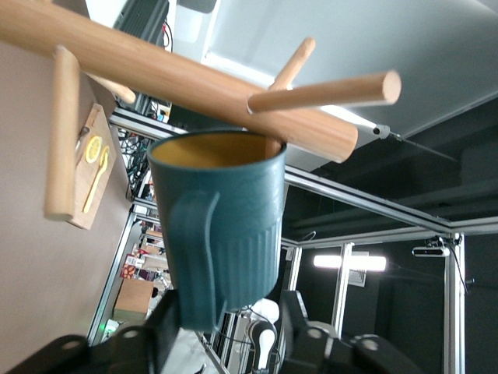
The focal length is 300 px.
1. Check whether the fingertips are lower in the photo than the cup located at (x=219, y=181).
yes
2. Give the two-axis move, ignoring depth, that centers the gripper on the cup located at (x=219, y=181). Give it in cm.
0.2 to the left and 7.0 up
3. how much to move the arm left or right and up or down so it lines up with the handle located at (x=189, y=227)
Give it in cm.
1.3 to the left and 5.2 up
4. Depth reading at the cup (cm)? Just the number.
11.9
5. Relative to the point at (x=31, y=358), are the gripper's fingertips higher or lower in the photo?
higher
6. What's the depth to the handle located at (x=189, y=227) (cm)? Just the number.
11.5
